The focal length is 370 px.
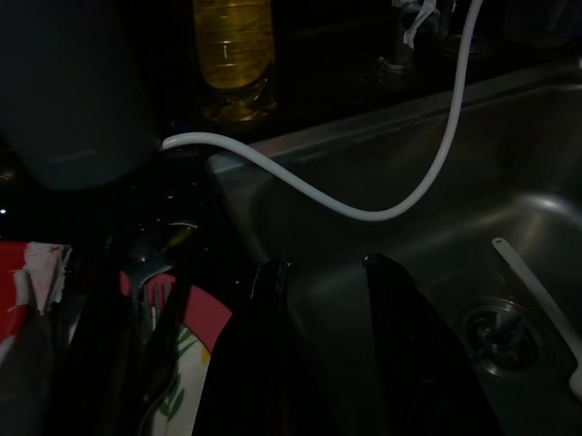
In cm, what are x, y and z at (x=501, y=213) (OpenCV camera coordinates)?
(30.1, -0.4, 53.5)

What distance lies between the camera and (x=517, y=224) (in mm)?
526

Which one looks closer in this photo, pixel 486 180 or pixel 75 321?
pixel 75 321

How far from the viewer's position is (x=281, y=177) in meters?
0.340

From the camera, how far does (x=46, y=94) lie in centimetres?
23.4

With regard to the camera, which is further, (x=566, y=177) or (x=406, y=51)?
(x=566, y=177)

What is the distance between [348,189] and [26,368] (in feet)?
1.098

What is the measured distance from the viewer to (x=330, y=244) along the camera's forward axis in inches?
17.18

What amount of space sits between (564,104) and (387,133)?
10.10 inches

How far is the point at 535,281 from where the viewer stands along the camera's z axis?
0.451m

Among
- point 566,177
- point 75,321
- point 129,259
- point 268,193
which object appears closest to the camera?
point 75,321

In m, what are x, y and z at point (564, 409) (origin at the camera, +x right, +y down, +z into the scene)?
(0.261, 0.188, 0.357)

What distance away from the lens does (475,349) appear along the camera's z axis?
0.408 meters

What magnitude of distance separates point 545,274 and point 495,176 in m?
0.143

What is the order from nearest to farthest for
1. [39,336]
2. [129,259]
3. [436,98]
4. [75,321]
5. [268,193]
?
[39,336], [75,321], [129,259], [268,193], [436,98]

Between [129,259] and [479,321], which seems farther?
[479,321]

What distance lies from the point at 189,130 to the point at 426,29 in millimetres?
257

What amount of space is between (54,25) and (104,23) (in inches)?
1.31

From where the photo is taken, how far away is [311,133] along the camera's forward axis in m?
0.370

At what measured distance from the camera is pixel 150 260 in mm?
202

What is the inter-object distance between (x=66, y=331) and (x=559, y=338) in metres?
0.469

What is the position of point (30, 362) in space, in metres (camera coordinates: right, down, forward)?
(-0.085, 0.047, 0.117)

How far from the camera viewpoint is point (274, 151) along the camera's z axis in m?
0.356
